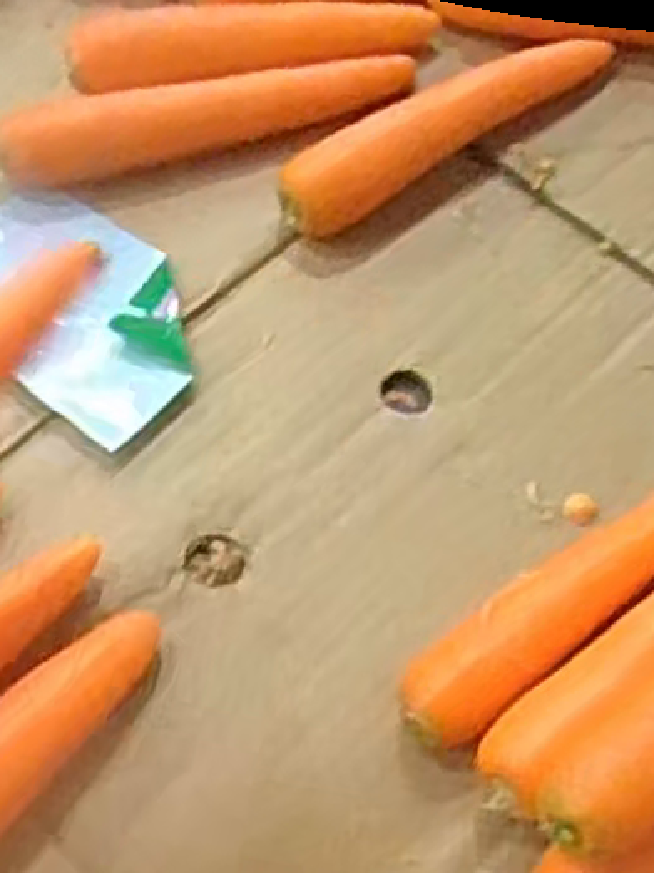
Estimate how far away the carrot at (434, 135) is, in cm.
60.9
